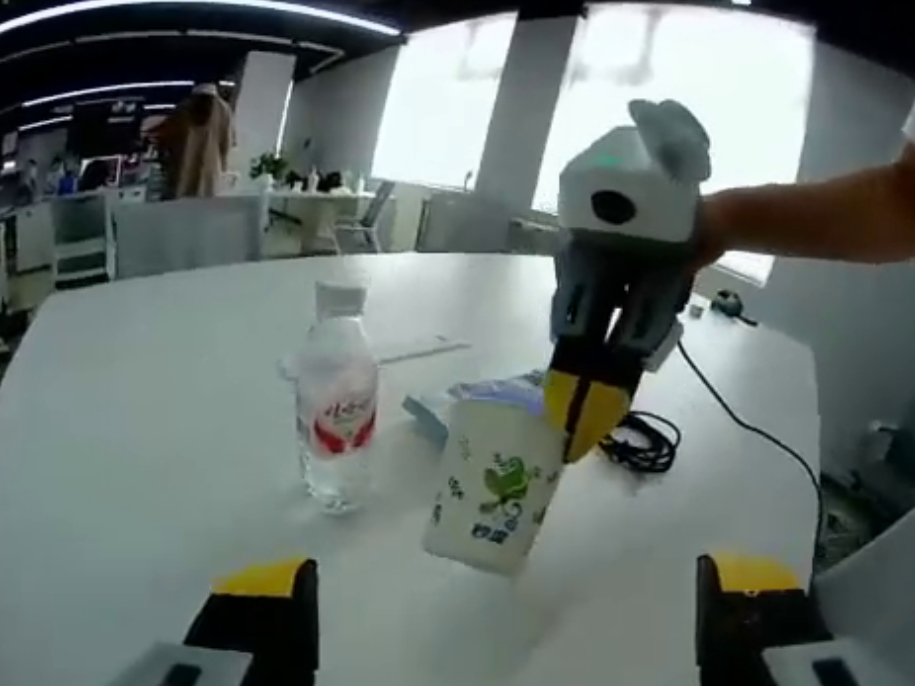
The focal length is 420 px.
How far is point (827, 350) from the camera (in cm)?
182.8
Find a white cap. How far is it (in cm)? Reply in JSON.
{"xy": [340, 299], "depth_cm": 23.6}
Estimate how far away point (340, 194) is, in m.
3.094
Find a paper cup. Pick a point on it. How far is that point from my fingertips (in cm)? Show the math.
Where the fingertips would meet: at (499, 539), depth ≈ 12.4 cm
Paper cup: at (502, 453), depth ≈ 20.1 cm
Ahead = object depth - fingertip depth = 20.1 - 12.4 = 7.7 cm
Right of the fingertips ≈ 0.0 cm
Down from the fingertips ≈ -1.4 cm
Total distance = √(ahead² + right² + down²) = √(7.7² + 0.0² + (-1.4)²) = 7.8 cm
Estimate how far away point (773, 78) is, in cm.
161.8
